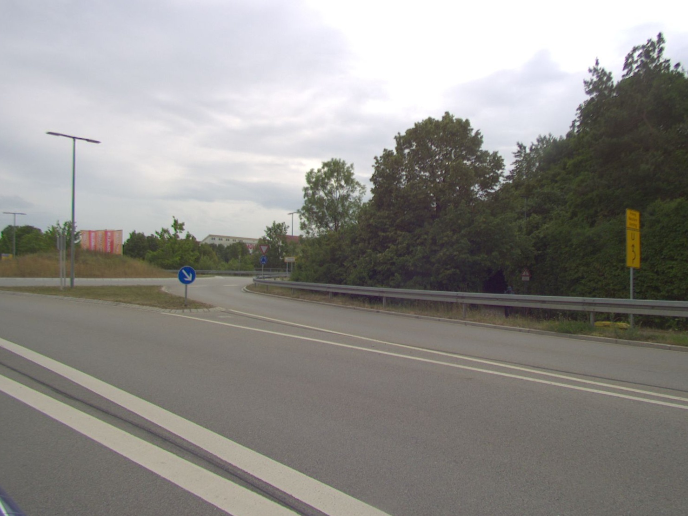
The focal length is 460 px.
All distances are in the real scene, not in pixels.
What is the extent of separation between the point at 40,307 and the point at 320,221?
1897 centimetres

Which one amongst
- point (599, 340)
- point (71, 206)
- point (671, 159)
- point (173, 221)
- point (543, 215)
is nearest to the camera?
point (599, 340)

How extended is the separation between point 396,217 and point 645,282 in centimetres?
977

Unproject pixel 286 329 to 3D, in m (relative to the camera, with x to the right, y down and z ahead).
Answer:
(-1.29, 1.57, 10.51)

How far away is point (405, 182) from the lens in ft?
68.3

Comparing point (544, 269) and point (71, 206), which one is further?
point (71, 206)

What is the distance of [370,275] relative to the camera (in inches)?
784

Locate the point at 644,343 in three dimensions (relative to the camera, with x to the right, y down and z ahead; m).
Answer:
(5.93, 1.63, 8.91)

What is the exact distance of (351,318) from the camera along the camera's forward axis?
1380 cm

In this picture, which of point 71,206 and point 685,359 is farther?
point 71,206

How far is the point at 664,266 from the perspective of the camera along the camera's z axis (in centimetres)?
1415

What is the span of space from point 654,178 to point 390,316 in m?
11.5

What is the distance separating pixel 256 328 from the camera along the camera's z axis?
423 inches

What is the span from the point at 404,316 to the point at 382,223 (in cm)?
616

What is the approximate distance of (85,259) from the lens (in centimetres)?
4104

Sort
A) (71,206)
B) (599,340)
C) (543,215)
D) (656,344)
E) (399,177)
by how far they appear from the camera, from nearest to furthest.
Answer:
(656,344) < (599,340) < (399,177) < (71,206) < (543,215)

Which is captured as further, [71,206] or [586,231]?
[71,206]

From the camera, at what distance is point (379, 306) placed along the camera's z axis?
17709 mm

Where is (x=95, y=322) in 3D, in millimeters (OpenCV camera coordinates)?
(-6242, 1585, 11899)

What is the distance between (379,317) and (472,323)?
293 centimetres

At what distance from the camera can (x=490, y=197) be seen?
20.4 m

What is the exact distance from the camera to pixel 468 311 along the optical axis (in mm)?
16464

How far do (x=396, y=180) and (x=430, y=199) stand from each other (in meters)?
3.50
